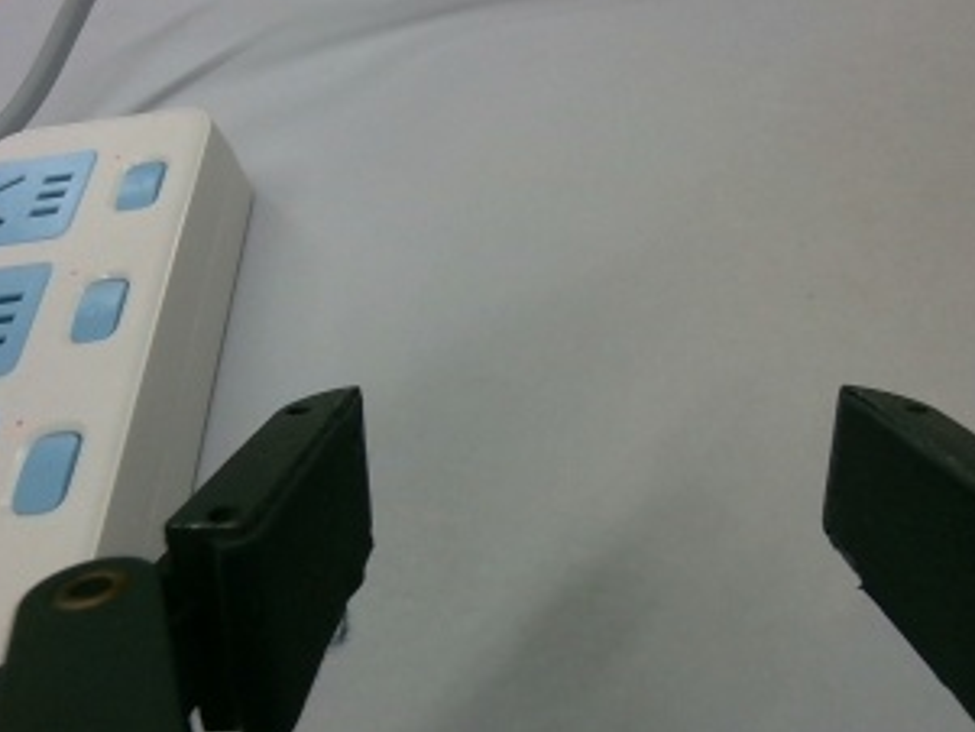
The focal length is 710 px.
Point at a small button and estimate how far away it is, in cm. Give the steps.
Pixel: (50, 464)
Edges: (34, 512), (61, 432)
Apparent size = √((61 − 34)² + (512 − 432)²) = 84 px
True size ≈ 1.7 cm
Distance = focal length × true size ÷ apparent size = 710 × 1.7 ÷ 84 = 14.4 cm
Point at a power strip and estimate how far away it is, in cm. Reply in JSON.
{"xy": [37, 390], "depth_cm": 15.5}
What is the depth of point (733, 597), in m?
0.146
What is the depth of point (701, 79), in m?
0.232
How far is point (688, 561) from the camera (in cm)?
15.0
